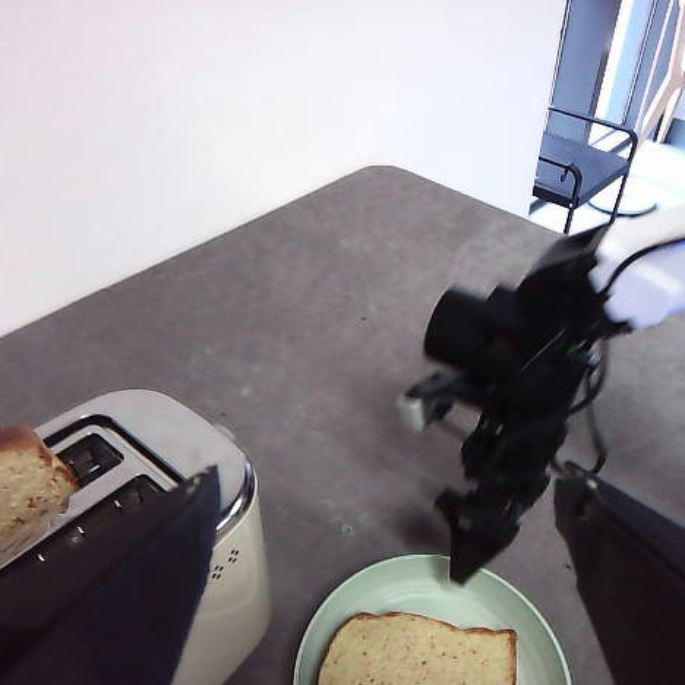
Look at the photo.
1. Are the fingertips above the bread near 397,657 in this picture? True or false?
True.
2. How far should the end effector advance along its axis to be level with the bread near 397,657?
The bread near 397,657: 11 inches.
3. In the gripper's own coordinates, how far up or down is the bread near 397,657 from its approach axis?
You'd move 13 inches down.
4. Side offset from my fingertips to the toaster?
Maybe 7 inches to the left.
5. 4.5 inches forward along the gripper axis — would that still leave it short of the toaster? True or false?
True
